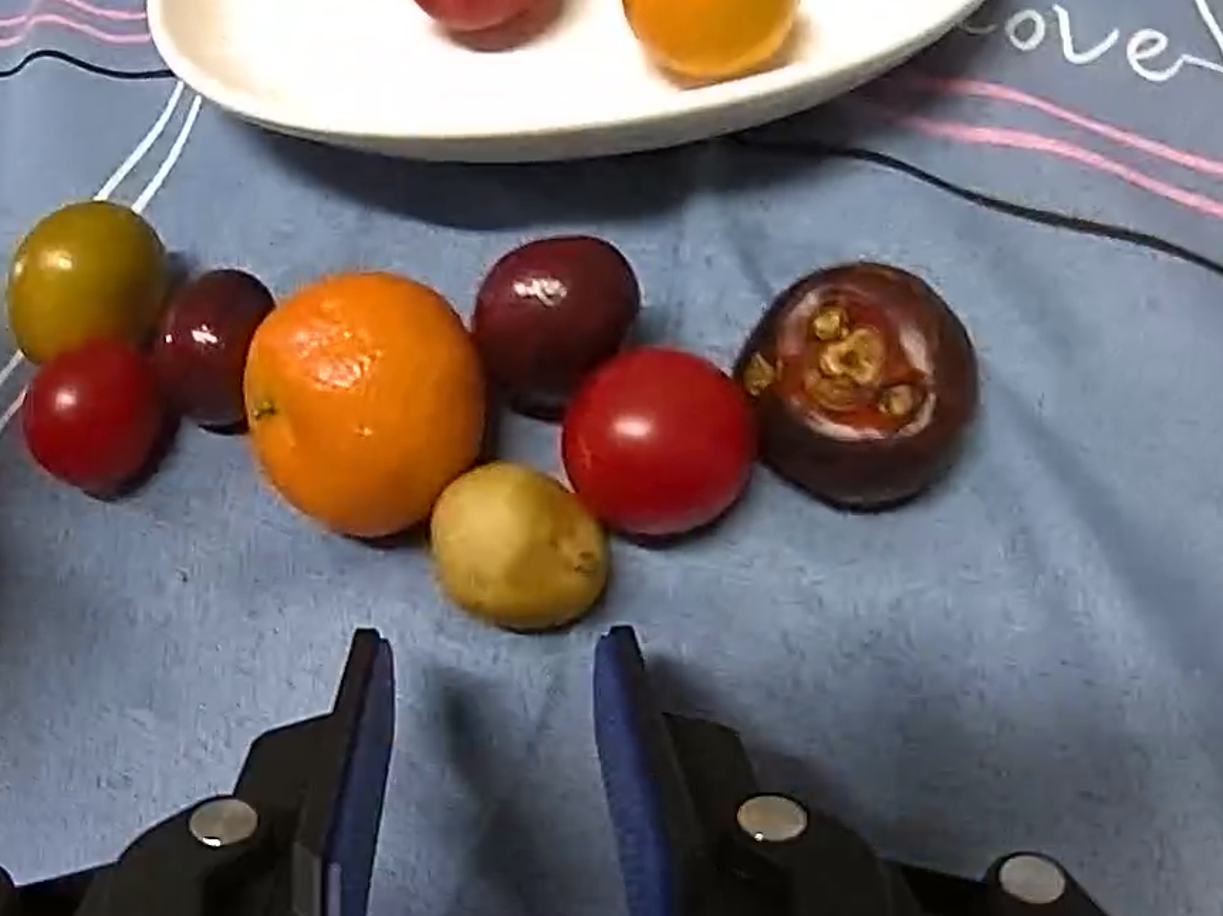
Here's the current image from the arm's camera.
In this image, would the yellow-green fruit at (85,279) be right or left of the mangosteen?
left
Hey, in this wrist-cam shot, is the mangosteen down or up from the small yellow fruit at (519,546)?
up
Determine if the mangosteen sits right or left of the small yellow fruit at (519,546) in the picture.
right
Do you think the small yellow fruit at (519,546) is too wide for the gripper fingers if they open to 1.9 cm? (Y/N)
Y
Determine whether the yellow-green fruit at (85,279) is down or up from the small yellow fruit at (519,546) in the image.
up
